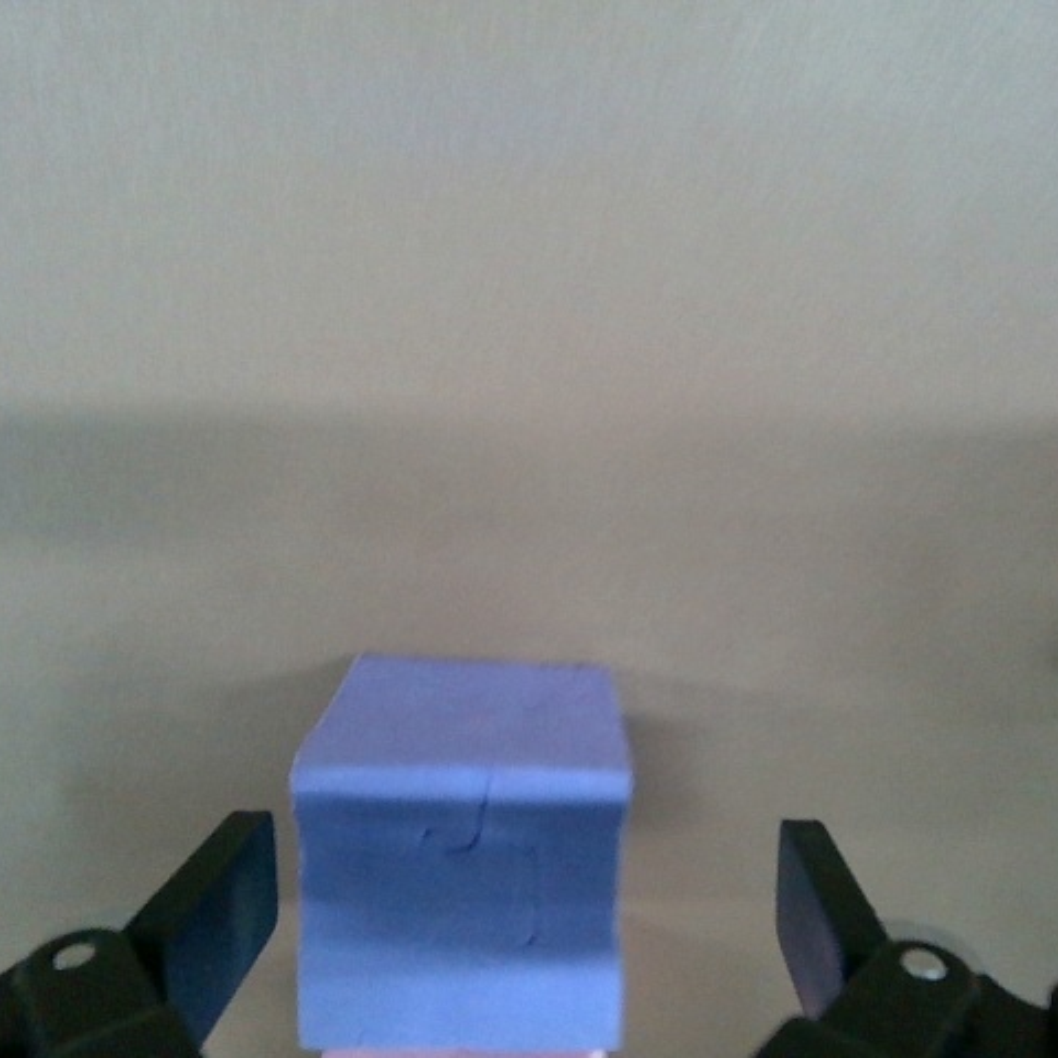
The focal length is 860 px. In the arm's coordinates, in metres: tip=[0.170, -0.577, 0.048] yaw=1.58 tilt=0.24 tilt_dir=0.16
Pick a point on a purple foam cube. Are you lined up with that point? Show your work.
Purple foam cube: at (461, 882)
Spot straight below the gripper: (528, 861)
Gap right in the image ≈ -0.012 m
Gap up in the image ≈ 0.001 m
Image right, in the arm's axes = (cos(yaw), sin(yaw)) = (cos(1.58), sin(1.58)) = (-0.009, 1.000)
Image up, in the arm's axes = (-sin(yaw), cos(yaw)) = (-1.000, -0.009)
Move = gap right · image right + gap up · image up = -0.012 · (-0.009, 1.000) + 0.001 · (-1.000, -0.009) = (-0.001, -0.012) m
Target = tip + move = (0.170, -0.577) + (-0.001, -0.012) = (0.169, -0.589) m
Length of the move = √((-0.001)² + (-0.012)²) = 0.012 m
Lined up (within 0.02 m)? 0.012 < 0.02, so yes
